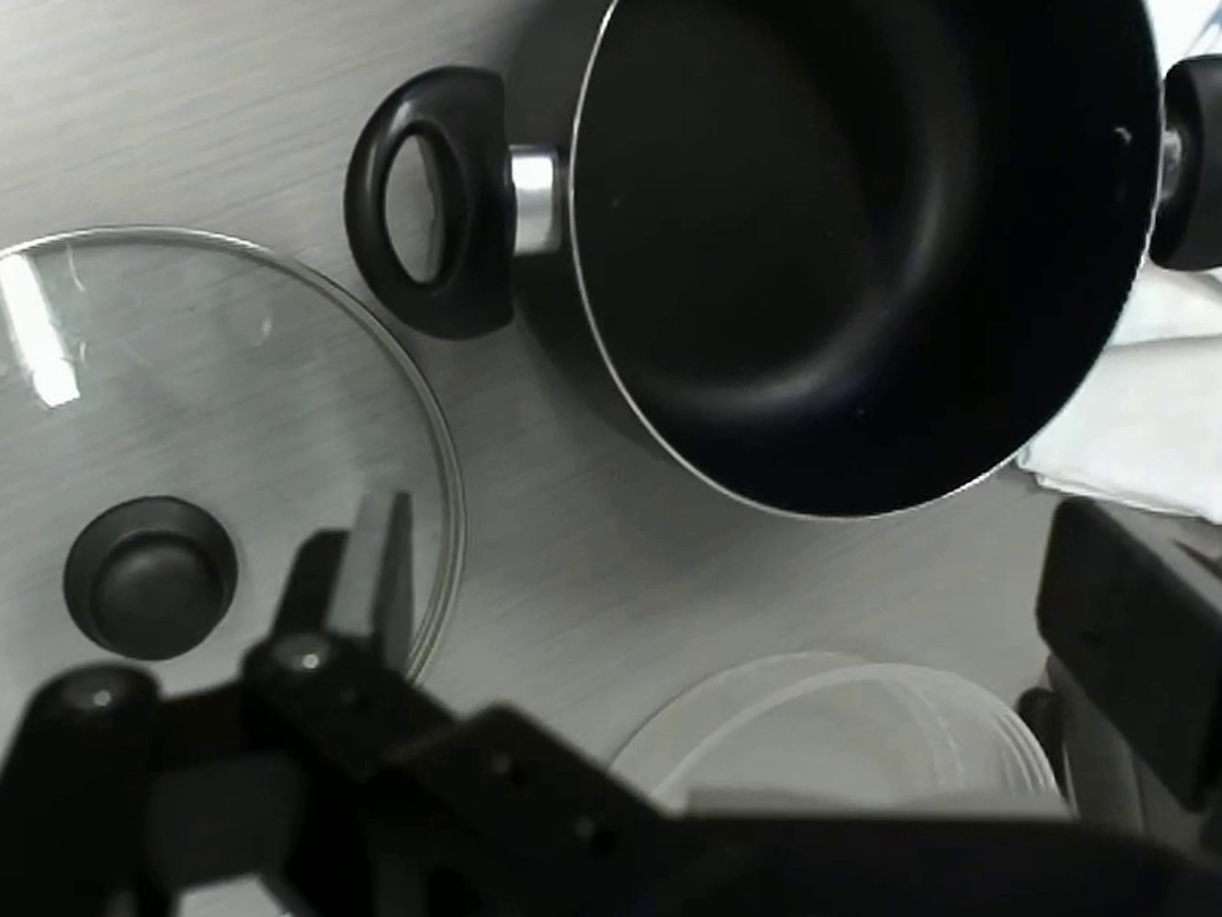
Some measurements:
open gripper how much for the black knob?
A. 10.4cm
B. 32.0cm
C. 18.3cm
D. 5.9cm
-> D
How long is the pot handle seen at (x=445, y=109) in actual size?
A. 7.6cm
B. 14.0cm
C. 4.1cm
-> A
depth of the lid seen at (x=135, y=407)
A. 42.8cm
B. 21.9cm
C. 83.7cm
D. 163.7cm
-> A
